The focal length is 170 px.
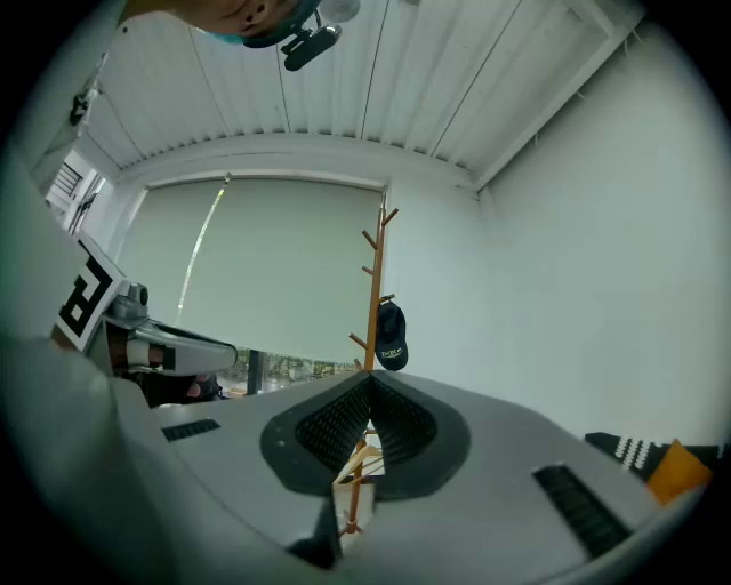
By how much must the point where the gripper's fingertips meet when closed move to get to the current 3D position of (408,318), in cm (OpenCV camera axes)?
(29.5, 16.9, 109.5)

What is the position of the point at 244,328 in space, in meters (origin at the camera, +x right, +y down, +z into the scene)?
(-1.002, 0.338, 1.215)

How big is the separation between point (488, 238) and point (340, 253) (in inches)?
56.71

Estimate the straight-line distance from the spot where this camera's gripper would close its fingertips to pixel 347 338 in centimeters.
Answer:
127.9

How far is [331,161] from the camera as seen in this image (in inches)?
56.53

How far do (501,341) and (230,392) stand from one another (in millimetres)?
2332

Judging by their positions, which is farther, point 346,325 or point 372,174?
point 372,174

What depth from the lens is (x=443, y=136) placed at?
4.142 ft

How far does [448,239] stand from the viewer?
4.637 ft

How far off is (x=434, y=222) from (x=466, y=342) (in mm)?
1055

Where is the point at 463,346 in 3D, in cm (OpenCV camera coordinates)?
(75.1, 47.1, 122.3)

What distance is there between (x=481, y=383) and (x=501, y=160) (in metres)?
2.025

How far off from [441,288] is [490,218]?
97.9 cm

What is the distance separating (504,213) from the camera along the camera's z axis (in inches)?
51.41

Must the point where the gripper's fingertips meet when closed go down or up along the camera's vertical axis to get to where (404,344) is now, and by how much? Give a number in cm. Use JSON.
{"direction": "down", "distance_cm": 17.6}

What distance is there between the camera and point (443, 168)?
4.931ft

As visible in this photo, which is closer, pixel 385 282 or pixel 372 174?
pixel 385 282

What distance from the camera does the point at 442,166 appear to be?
150.8 cm

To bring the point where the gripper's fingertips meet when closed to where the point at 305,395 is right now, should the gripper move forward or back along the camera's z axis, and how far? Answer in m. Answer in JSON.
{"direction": "back", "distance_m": 0.040}

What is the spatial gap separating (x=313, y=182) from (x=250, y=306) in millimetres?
1335

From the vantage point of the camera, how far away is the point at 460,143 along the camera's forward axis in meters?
1.282

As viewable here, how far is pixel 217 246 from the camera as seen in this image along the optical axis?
1.289 m

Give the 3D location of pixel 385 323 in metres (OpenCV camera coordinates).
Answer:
(0.067, 0.141, 0.648)

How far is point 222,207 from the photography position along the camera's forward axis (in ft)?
4.461

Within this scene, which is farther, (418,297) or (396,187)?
(396,187)
